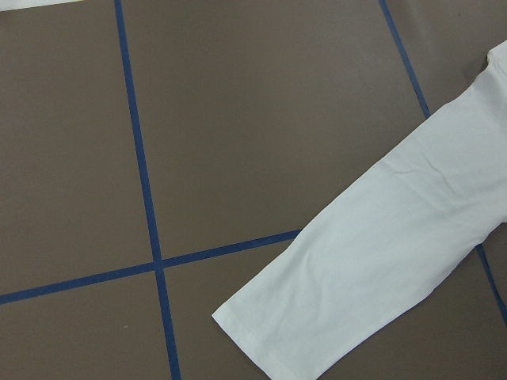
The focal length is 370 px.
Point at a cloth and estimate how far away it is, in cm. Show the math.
Position in the image: (393, 235)
Edge pixels: (358, 179), (448, 274)
Apparent size = √((448 - 358)² + (274 - 179)²) = 131 px
Physical size ≈ 16.0 cm
Distance = focal length · physical size / apparent size = 370 · 16.0 / 131 = 45.2 cm
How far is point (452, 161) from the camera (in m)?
0.50
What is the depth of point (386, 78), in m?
0.54
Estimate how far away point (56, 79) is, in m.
0.49
